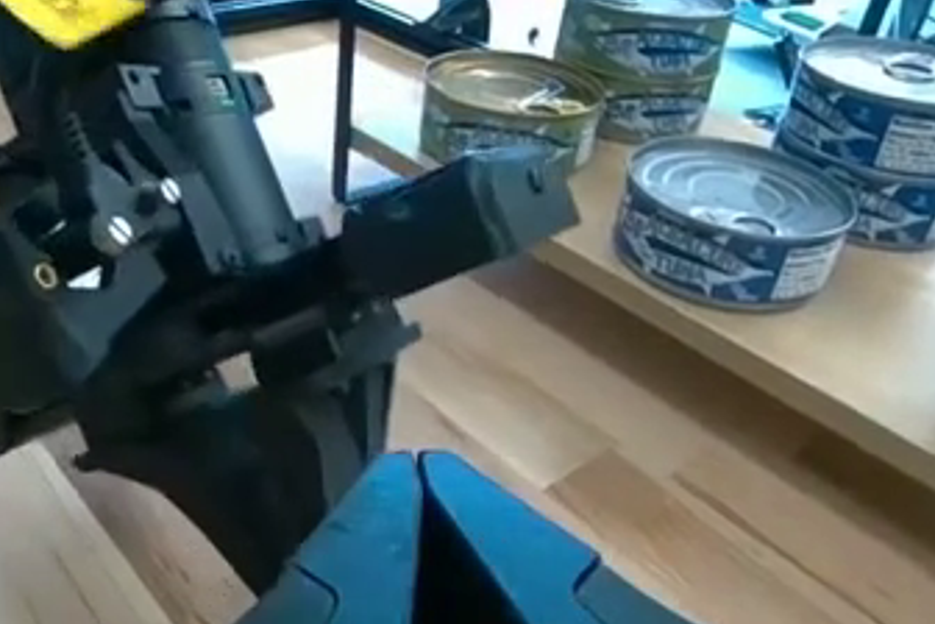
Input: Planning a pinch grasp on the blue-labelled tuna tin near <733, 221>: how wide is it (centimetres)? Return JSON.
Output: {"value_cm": 7.7}
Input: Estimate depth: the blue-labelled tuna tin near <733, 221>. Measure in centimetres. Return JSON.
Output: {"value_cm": 32.9}
